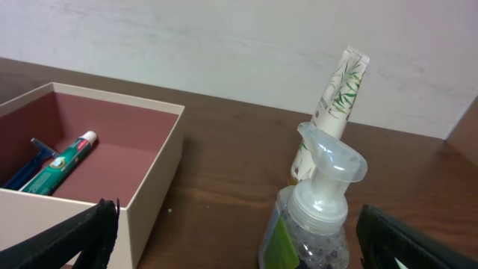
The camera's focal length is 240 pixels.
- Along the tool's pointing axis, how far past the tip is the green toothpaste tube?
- 16.3 centimetres
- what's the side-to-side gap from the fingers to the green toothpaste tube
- left: 22.4 centimetres
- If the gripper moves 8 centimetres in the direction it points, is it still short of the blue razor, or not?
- yes
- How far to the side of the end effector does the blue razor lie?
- left: 25.8 centimetres
